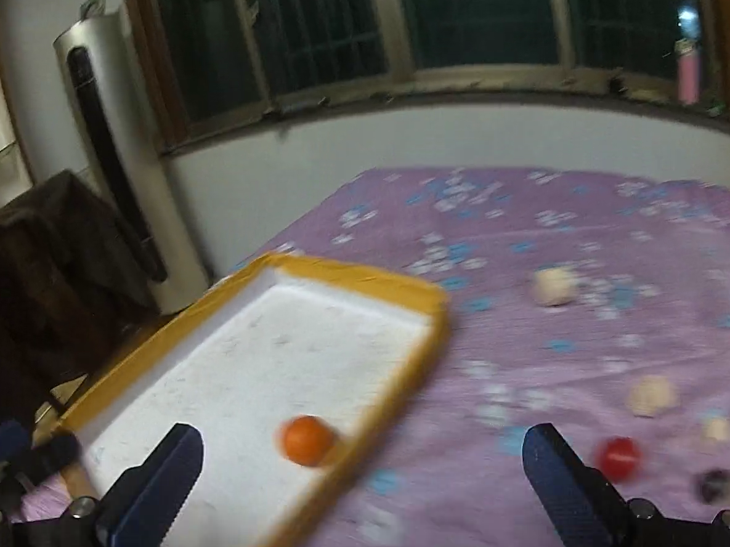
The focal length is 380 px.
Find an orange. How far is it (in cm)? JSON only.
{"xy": [305, 437], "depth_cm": 22.9}
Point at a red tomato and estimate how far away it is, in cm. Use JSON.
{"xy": [620, 454], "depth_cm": 17.3}
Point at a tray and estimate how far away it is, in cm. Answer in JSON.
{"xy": [336, 343], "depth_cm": 33.4}
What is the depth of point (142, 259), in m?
0.968
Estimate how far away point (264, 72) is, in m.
1.351
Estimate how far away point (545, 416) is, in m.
0.232
